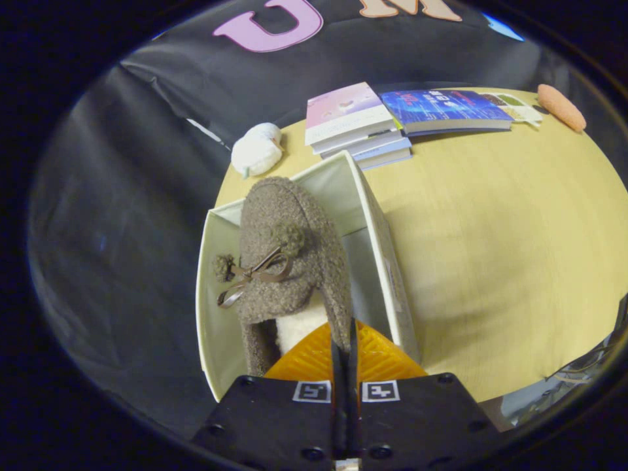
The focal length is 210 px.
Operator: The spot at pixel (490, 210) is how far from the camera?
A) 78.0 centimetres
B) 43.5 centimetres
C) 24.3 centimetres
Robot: C) 24.3 centimetres
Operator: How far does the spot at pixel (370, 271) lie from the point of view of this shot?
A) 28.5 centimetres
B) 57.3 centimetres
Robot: A) 28.5 centimetres
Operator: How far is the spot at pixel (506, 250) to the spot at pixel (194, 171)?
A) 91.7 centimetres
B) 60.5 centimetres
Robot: A) 91.7 centimetres
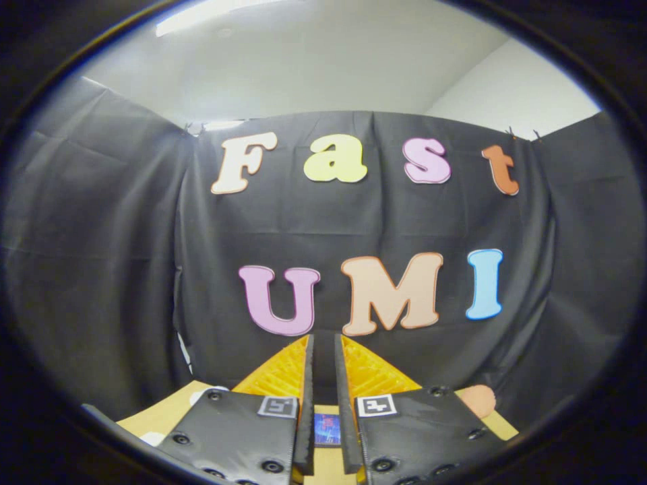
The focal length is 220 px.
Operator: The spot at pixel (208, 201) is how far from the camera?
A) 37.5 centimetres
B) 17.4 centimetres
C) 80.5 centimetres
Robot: C) 80.5 centimetres
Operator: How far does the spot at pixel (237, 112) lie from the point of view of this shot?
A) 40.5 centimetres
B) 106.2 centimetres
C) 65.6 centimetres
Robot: B) 106.2 centimetres
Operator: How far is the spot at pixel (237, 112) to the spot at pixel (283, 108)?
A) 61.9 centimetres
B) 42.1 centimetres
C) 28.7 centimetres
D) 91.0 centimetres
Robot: C) 28.7 centimetres
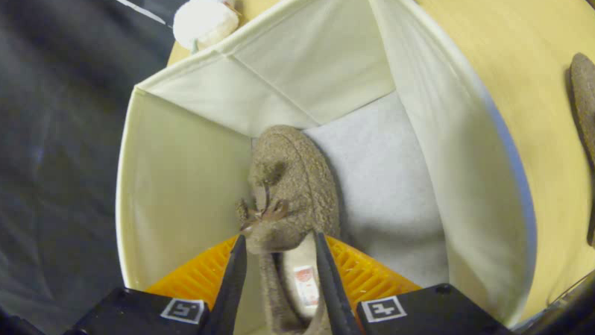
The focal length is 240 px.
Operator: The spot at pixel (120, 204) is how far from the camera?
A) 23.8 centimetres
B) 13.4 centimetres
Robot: B) 13.4 centimetres
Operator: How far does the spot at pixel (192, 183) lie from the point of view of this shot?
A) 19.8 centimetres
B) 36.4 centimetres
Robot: A) 19.8 centimetres
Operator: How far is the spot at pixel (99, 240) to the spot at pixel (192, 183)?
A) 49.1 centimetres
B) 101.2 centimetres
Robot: A) 49.1 centimetres
